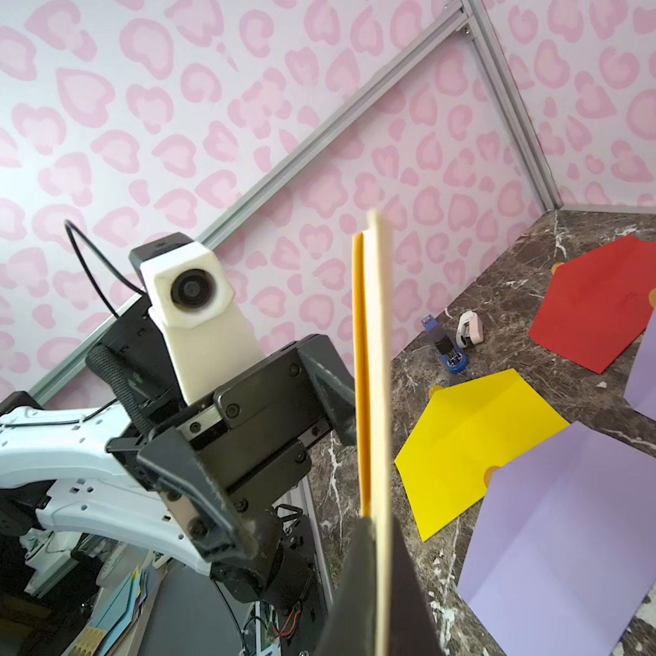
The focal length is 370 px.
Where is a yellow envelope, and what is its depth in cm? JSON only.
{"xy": [489, 417], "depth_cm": 51.3}
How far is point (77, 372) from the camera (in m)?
0.617
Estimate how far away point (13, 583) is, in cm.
106.2
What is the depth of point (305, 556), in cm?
53.9
